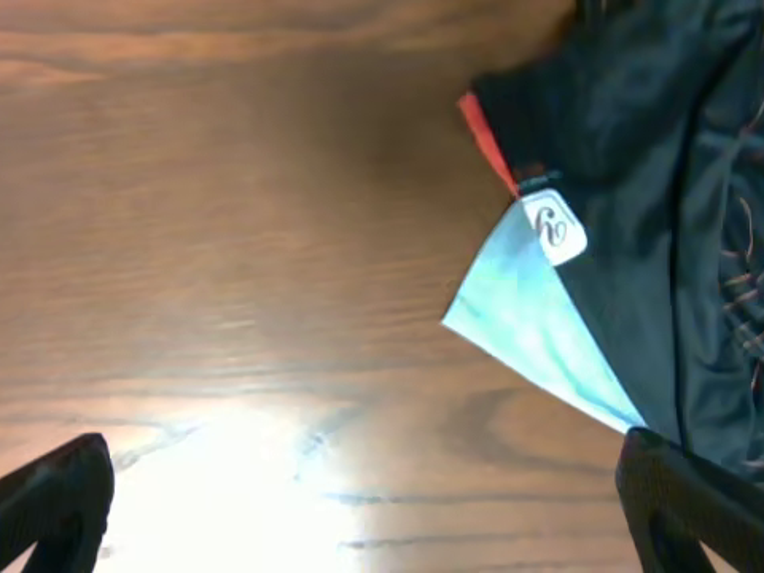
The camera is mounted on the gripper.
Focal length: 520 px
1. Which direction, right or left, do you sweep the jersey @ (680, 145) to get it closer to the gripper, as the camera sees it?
left
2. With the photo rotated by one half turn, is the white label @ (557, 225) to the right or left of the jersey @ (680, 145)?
right
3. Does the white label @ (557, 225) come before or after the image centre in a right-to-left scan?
before
